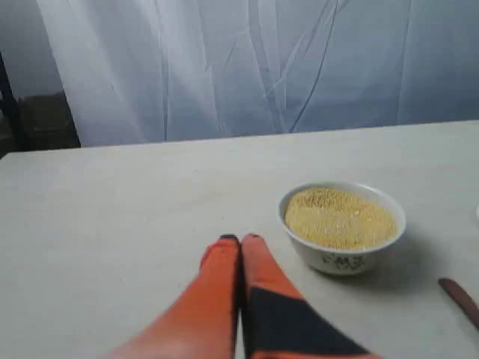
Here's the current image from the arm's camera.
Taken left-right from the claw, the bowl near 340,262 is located 90 mm to the right.
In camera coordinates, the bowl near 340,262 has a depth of 334 mm.
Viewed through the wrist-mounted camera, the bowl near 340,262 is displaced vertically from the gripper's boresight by 129 mm down.
